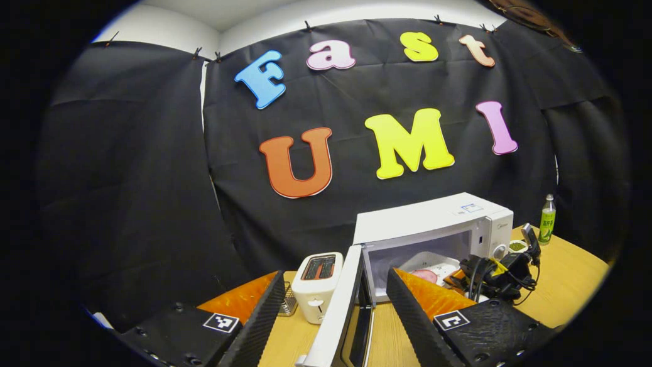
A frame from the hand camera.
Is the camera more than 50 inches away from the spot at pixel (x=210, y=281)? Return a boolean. false
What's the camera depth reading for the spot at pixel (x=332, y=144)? approx. 29.0 inches
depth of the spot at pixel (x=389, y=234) approx. 15.4 inches
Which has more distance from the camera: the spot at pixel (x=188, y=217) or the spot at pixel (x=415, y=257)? the spot at pixel (x=188, y=217)
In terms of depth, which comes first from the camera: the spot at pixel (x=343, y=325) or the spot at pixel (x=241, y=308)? the spot at pixel (x=241, y=308)
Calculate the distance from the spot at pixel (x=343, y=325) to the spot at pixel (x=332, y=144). approx. 26.1 inches
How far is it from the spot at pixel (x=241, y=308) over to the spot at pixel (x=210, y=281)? approx. 29.8 inches
